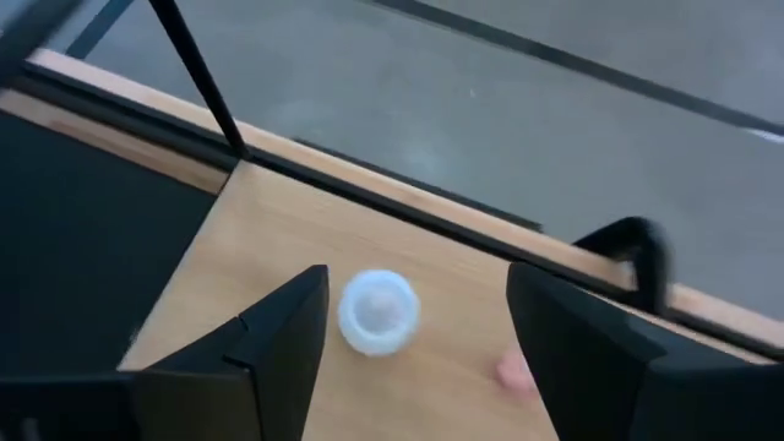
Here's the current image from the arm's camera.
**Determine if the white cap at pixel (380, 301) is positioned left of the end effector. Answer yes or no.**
Yes.

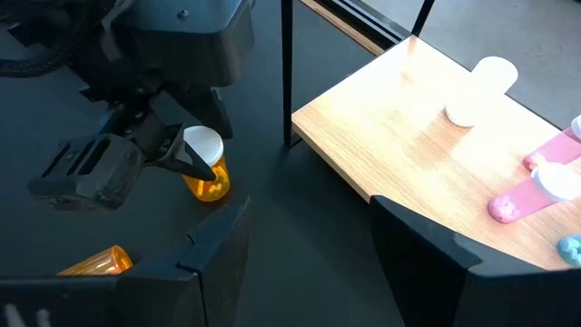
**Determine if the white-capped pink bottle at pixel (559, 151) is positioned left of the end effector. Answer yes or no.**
No.

